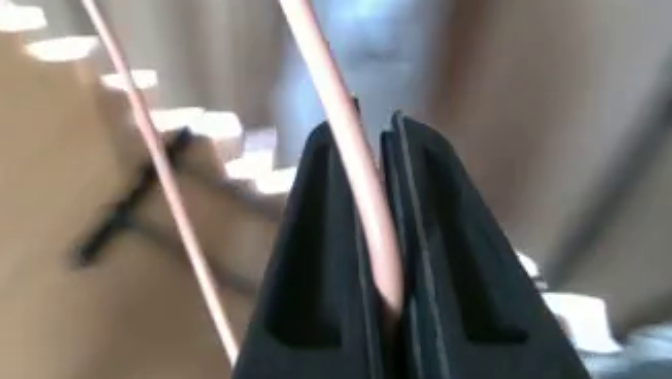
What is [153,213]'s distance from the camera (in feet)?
4.378

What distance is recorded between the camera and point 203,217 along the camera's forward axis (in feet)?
4.404

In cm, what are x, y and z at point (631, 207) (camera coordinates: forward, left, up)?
(96.2, -42.4, -2.5)

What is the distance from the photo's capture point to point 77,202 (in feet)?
4.439

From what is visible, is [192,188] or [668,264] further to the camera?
[192,188]

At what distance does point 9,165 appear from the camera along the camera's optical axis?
139.4cm

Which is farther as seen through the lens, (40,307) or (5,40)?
(5,40)

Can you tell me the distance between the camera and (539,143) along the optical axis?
975 mm

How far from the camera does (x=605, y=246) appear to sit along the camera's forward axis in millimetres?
1059

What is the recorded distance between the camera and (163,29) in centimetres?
125.4

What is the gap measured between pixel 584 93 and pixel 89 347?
3.022 feet

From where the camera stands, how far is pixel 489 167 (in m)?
1.070

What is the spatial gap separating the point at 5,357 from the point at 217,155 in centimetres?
55.2

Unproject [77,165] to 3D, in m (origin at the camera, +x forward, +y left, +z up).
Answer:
(1.400, 0.538, 0.049)

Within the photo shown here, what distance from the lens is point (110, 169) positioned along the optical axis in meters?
1.396

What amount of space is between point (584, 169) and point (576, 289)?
0.315 metres

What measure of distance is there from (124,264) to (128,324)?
0.399ft

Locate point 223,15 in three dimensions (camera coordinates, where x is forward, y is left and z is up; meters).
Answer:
(1.106, 0.184, 0.289)

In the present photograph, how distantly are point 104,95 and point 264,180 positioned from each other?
43.4 cm

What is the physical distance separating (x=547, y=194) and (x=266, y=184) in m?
0.580
